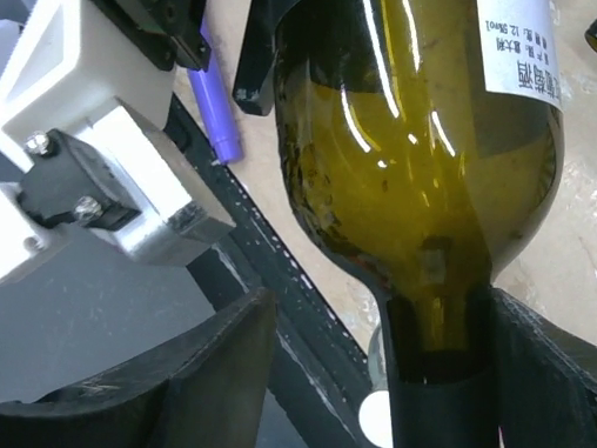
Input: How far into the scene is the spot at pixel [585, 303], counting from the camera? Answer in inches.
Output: 16.7 inches.
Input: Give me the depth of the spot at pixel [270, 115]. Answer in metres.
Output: 0.561 metres.
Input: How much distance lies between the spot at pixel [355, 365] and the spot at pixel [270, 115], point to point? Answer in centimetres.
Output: 27.8 centimetres.
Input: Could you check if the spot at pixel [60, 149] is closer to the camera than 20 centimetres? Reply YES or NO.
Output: YES.
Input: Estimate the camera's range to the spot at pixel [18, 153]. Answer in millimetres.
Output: 130 millimetres.
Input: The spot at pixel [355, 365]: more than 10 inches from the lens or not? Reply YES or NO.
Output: YES.
